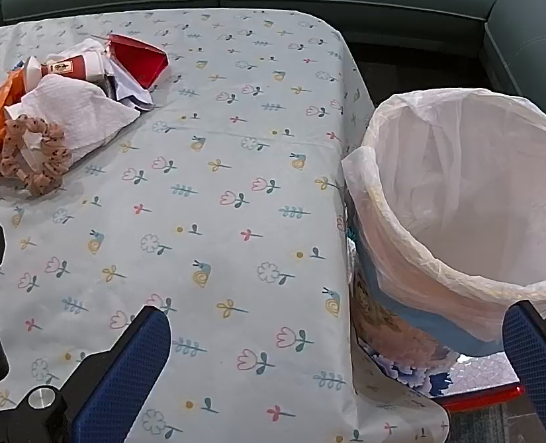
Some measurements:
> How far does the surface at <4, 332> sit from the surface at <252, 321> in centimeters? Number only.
20.2
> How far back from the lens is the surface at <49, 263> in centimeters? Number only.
30.2
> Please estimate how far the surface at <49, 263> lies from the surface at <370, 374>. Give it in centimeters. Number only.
30.8
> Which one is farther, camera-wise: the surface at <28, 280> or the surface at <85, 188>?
surface at <85, 188>
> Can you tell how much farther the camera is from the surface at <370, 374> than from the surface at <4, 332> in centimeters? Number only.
10.6
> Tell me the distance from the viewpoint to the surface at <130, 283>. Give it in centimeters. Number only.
29.6
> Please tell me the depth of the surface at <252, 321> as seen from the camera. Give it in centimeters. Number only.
27.7
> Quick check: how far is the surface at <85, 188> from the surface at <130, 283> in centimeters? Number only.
11.5
